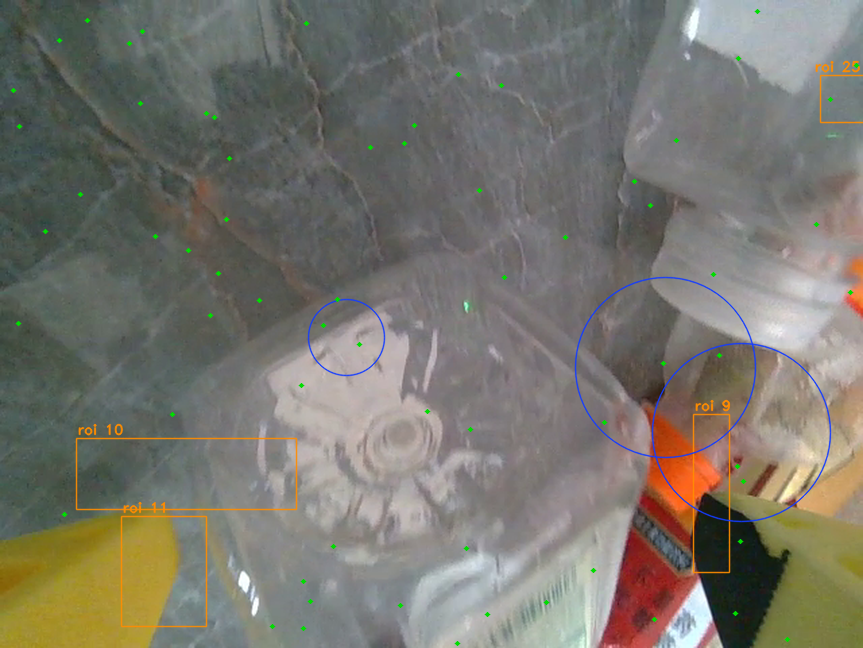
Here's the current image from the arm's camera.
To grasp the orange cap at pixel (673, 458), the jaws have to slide right.
